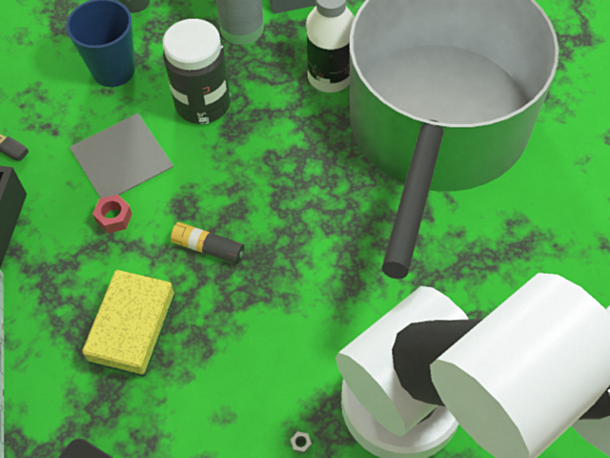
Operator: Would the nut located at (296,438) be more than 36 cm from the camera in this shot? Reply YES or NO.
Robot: YES
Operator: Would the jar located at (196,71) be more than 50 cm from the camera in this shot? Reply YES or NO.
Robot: YES
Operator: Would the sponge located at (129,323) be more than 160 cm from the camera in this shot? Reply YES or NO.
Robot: NO
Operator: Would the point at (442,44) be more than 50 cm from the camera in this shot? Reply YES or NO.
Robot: YES
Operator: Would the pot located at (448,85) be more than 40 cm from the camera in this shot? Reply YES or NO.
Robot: YES
